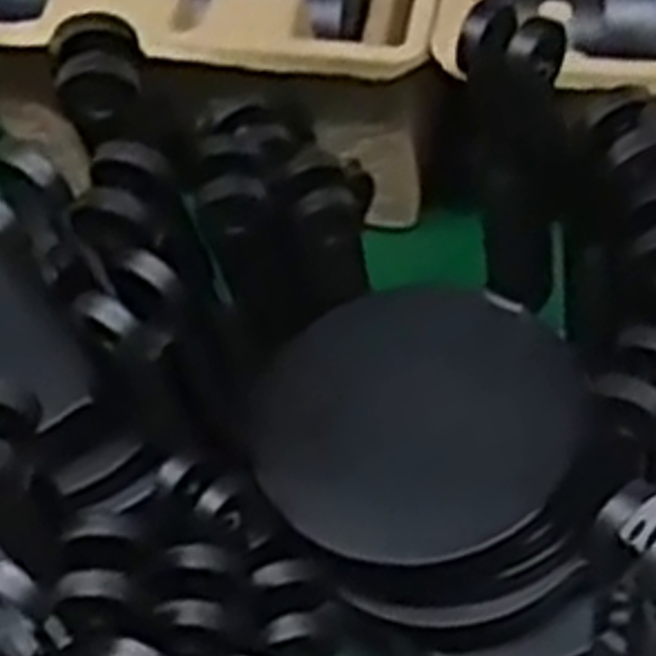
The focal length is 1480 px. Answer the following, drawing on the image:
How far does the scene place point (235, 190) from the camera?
0.418m

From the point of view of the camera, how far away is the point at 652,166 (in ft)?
1.249

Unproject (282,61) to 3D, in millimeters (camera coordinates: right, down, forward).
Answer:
(-15, -92, 523)

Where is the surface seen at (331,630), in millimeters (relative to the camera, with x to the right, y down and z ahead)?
(1, 101, 489)

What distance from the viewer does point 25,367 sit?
0.462 m

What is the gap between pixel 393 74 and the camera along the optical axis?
0.519m

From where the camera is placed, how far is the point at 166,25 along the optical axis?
21.22 inches

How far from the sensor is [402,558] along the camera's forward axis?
42.5 cm

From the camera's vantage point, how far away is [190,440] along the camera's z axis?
43.5 cm

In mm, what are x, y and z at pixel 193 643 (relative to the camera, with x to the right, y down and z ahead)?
(-33, 78, 362)

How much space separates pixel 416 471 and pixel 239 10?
0.631 feet

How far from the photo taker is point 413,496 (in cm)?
43.3

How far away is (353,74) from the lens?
522mm
